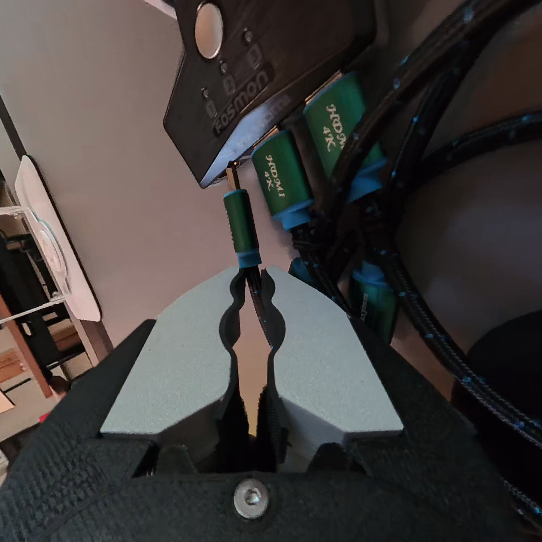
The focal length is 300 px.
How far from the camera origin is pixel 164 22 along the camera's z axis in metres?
0.154

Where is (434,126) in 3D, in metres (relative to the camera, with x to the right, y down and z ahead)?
(0.044, -0.038, 0.087)

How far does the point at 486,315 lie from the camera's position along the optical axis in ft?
0.339

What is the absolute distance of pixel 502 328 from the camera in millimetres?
98

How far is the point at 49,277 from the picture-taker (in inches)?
60.22

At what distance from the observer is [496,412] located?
0.262 ft

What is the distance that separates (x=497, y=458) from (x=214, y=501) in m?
0.098

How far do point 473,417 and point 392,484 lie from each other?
0.064 metres

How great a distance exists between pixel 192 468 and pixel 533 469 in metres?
0.102

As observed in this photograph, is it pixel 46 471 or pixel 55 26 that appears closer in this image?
pixel 46 471

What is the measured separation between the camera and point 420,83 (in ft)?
0.238

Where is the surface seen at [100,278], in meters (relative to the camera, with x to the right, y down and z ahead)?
(-0.205, 0.010, 0.350)

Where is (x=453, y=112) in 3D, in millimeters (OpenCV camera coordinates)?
(52, -45, 94)

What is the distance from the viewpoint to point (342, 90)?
0.298 ft

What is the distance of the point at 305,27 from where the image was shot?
8.8 centimetres

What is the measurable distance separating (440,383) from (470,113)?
0.094m

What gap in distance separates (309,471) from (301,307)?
0.052 m

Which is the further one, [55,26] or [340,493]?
[55,26]

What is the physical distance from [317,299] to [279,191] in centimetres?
4.1

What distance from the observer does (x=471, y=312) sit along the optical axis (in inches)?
4.18
